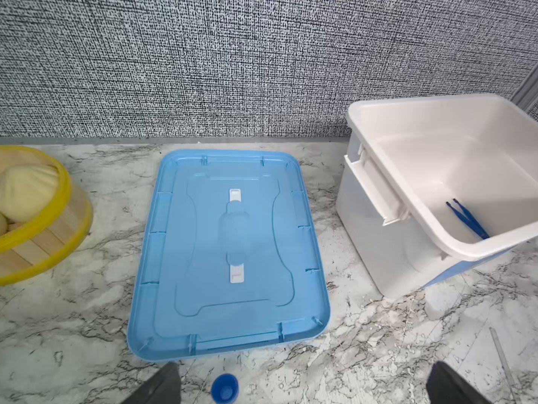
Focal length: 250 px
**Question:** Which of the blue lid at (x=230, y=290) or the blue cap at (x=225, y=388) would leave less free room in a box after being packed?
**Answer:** The blue lid.

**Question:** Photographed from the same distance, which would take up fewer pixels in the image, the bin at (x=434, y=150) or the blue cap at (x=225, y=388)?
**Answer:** The blue cap.

